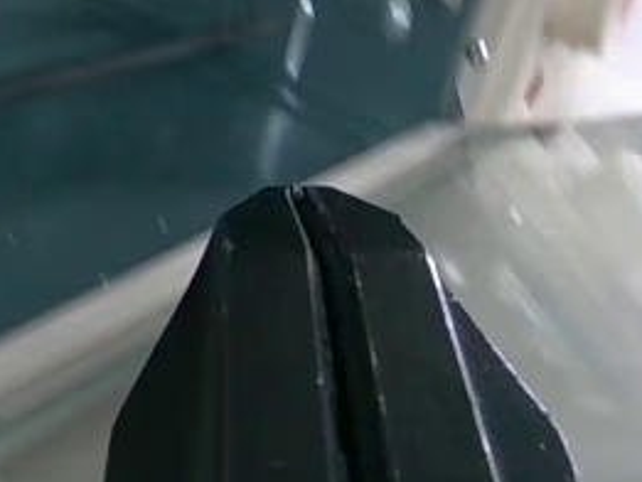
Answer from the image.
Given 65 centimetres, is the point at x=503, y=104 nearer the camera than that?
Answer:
Yes.
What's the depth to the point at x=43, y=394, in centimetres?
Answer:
Approximately 20.4 centimetres.
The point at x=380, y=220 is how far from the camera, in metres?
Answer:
0.086 metres.
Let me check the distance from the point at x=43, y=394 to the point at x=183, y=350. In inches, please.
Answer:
5.7 inches
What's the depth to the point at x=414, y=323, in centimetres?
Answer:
I'd say 7.3 centimetres.
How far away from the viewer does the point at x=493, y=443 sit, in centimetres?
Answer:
Looks like 6.7 centimetres.
